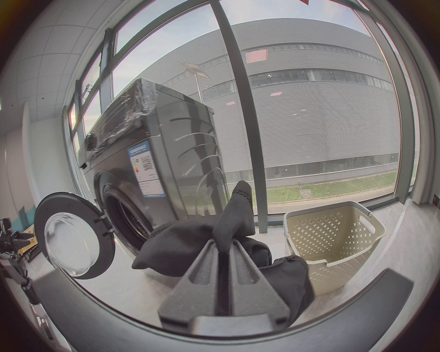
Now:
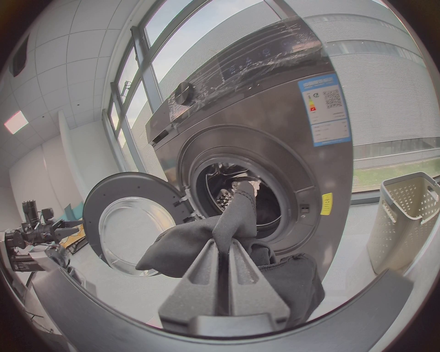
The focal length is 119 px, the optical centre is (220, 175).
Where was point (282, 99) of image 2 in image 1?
[123, 161]
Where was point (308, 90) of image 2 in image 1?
[133, 156]
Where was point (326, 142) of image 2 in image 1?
[149, 195]
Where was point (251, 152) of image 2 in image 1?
[122, 193]
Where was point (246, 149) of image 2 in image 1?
[120, 190]
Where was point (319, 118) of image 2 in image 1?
[141, 177]
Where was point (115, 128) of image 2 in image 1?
[72, 128]
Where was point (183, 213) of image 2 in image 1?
[101, 229]
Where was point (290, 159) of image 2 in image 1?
[138, 202]
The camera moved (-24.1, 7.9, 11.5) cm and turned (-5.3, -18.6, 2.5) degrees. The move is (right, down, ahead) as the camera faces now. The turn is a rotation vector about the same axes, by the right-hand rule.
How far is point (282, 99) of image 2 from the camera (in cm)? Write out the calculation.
In image 1: (123, 161)
Lens distortion: too large to triangulate
Depth by eye: about 16.2 cm
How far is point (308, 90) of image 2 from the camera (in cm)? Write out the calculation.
In image 1: (133, 156)
Lens distortion: too large to triangulate
Depth by eye: about 13.4 cm
